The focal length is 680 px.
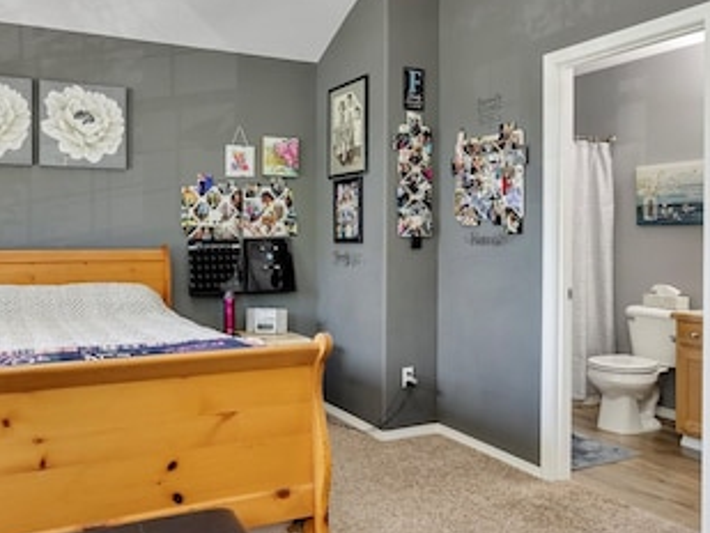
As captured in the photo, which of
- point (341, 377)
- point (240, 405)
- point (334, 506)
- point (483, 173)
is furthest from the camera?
point (341, 377)

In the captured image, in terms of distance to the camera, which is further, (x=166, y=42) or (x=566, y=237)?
(x=166, y=42)

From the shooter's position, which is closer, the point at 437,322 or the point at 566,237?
the point at 566,237

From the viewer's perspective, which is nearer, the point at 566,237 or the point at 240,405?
the point at 240,405

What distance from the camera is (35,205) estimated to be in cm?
385

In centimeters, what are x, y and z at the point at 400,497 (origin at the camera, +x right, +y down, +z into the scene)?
(19, 104, 315)

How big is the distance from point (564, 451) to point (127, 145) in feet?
9.87

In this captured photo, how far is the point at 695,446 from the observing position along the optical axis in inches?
160

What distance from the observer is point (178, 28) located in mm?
4111

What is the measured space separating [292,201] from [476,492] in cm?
228

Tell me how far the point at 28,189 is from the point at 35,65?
2.45ft

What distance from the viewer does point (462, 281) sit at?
398 centimetres

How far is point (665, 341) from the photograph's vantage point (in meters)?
4.55

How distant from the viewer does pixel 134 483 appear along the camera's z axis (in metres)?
1.93

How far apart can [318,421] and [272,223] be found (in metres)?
2.55

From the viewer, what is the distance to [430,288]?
4.14 meters

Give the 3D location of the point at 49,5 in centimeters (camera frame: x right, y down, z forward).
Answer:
(-177, -151, 368)

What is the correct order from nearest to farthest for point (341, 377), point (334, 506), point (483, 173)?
1. point (334, 506)
2. point (483, 173)
3. point (341, 377)

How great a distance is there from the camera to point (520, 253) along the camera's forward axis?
3577 millimetres

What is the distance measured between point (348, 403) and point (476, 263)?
4.19 ft

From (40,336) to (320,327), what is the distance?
2275mm

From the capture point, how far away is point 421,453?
12.4ft

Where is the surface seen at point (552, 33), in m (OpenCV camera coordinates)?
(0.95, -1.14, 3.36)
